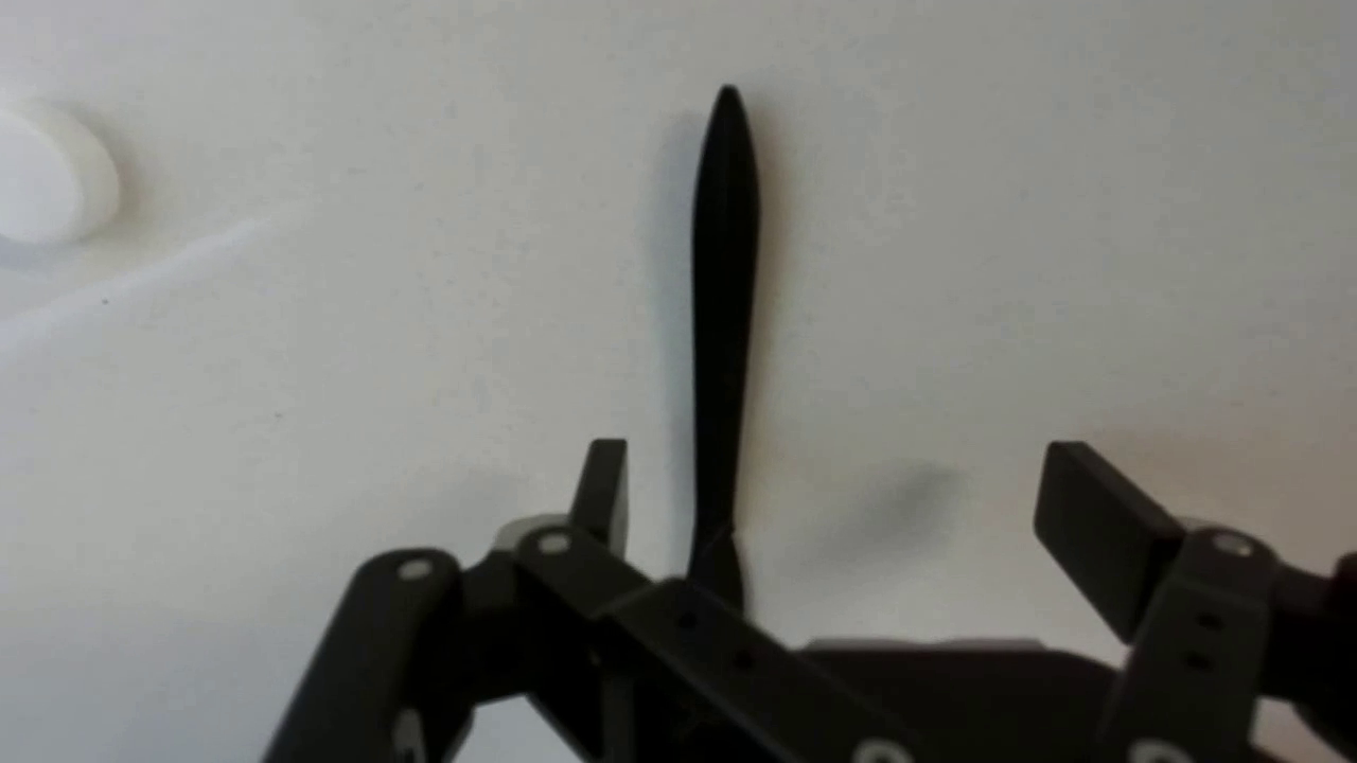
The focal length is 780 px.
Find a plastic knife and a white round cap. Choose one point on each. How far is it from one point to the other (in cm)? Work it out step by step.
Plastic knife: at (725, 297), depth ≈ 15.7 cm
White round cap: at (47, 175), depth ≈ 15.6 cm
Offset in the image plane ≈ 13.8 cm
Depth offset = 15.7 - 15.6 = 0.1 cm
Total distance = √(offset in the image plane² + depth offset²) = √(13.8² + 0.1²) = 13.8 cm
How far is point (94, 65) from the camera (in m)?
0.151
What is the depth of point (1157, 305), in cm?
15.8
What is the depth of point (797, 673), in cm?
8.1
